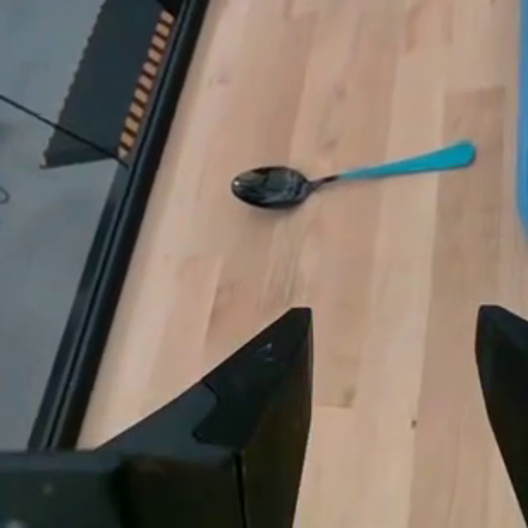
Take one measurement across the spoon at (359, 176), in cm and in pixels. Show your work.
True size ≈ 19.4 cm
Edge pixels: (234, 193), (471, 162)
Size in pixels = √((471 − 234)² + (193 − 162)²) = 239 px
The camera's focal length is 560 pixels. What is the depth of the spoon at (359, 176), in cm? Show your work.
Distance = focal length × true size / size in pixels = 560 × 19.4 / 239 = 45.5 cm
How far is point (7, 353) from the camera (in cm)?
180.4
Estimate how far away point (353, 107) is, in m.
0.49
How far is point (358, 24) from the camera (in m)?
0.52
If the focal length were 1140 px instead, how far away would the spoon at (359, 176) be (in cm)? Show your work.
Distance = focal length × true size / size in pixels = 1140 × 19.4 / 239 = 92.5 cm
